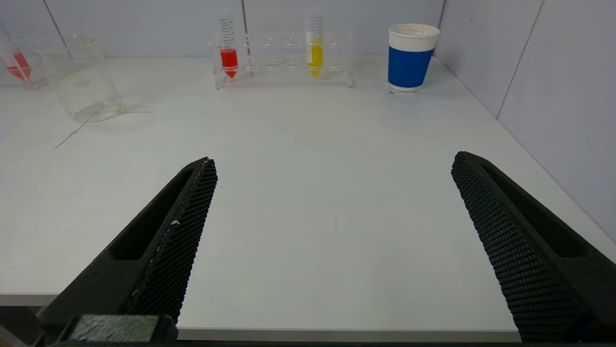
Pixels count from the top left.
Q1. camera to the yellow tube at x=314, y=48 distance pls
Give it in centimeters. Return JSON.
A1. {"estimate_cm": 52.0}

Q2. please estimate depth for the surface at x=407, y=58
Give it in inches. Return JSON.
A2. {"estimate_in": 19.0}

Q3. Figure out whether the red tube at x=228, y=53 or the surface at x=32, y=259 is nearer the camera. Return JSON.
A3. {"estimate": "surface at x=32, y=259"}

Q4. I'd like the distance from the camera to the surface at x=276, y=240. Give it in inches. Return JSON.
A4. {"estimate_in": 10.9}

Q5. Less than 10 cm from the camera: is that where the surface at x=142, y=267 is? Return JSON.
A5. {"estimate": true}

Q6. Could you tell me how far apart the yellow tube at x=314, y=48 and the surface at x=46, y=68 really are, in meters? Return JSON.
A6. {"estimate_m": 0.374}

